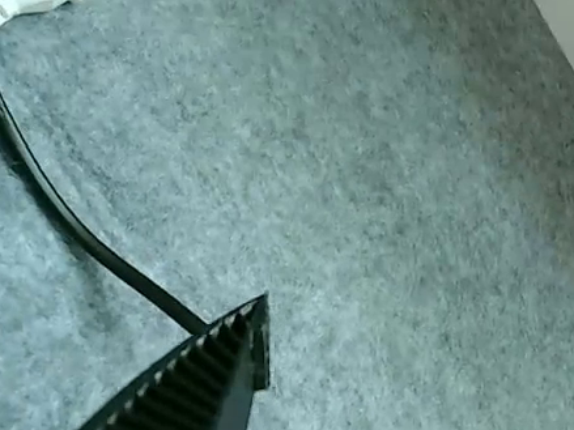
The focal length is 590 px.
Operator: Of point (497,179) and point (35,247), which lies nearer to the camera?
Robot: Point (35,247)
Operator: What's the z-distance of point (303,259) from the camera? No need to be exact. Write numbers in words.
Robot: Twenty-two centimetres
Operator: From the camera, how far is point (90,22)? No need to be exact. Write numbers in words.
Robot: Twenty centimetres
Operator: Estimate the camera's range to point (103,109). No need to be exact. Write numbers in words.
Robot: Twenty centimetres
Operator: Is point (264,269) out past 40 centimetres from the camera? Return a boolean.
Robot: False
